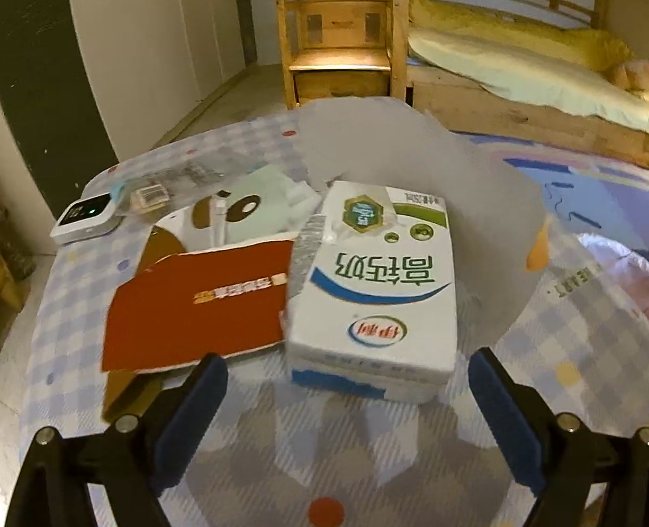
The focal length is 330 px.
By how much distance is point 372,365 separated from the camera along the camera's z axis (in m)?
0.111

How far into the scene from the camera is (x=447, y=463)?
115 mm

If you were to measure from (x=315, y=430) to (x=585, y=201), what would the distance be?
48.65 inches

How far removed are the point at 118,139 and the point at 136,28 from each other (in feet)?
1.668

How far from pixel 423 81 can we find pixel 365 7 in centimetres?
52.4

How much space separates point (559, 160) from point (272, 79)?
1818 mm

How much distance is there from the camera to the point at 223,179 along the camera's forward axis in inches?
11.17

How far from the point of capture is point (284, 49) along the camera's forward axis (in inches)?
42.50

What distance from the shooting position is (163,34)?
112.3 cm

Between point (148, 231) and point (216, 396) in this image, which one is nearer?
point (216, 396)

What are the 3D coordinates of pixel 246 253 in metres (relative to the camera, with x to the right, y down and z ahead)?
(-0.046, -0.006, 0.191)

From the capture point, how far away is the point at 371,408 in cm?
13.8

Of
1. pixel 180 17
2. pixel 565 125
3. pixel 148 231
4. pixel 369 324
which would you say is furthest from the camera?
pixel 180 17

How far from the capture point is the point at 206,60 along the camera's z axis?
156.1 cm

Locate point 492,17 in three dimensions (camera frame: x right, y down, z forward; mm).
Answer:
(1190, -1835, 1649)

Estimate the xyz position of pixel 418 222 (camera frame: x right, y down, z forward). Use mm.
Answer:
(49, -21, 163)

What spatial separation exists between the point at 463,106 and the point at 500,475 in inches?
52.90

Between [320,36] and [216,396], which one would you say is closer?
[216,396]

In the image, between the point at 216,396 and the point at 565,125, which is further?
the point at 565,125

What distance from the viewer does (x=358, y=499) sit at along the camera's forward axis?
0.358 ft

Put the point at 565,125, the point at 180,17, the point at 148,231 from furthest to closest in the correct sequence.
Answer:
the point at 180,17 > the point at 565,125 > the point at 148,231

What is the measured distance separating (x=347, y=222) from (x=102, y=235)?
234mm

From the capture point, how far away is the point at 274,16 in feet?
6.653
